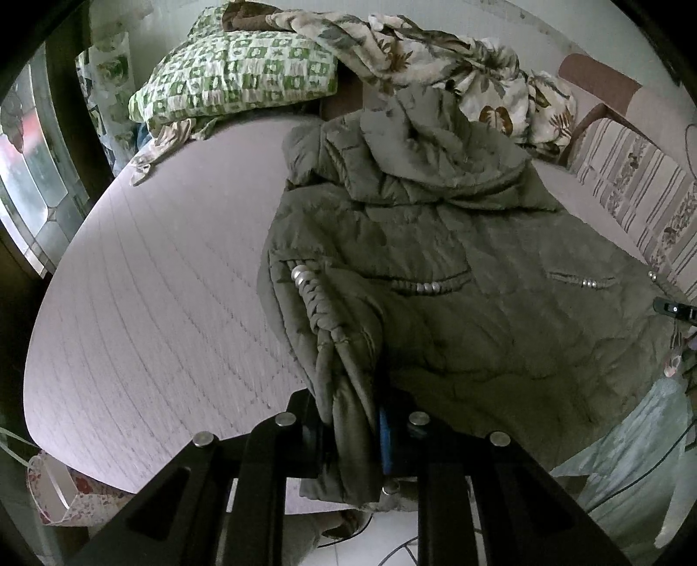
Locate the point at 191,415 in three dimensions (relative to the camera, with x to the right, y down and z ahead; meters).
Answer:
(-0.128, 0.096, 0.178)

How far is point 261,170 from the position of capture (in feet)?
1.279

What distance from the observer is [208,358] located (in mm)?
206

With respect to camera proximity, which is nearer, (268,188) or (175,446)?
(175,446)

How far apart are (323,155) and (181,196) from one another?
246 millimetres

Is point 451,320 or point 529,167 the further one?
point 529,167

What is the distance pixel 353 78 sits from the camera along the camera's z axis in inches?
19.12

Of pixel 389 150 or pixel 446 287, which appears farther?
pixel 389 150

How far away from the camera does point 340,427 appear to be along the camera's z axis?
0.085m

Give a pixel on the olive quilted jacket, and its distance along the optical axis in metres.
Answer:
[435, 270], 0.244 metres

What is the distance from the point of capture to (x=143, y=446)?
15.4 centimetres

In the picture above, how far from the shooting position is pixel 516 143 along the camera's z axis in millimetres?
582

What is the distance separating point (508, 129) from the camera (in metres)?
0.540

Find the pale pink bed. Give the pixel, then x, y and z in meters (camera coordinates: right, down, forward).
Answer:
[166,304], at (-0.188, 0.006, 0.233)

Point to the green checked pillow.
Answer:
(235, 78)

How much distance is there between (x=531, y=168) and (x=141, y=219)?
68.4 cm

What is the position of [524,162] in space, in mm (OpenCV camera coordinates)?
(244, -188, 274)

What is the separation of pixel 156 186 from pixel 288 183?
286mm

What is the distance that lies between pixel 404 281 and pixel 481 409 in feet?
0.417

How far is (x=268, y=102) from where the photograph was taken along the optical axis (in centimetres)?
47.1
